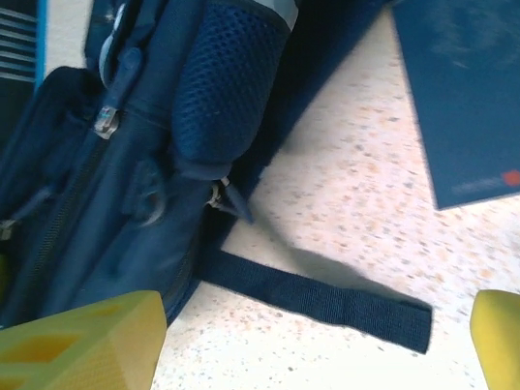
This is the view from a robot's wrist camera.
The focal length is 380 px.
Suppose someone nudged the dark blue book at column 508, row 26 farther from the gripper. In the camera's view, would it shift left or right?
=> right
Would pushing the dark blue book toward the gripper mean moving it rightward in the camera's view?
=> no
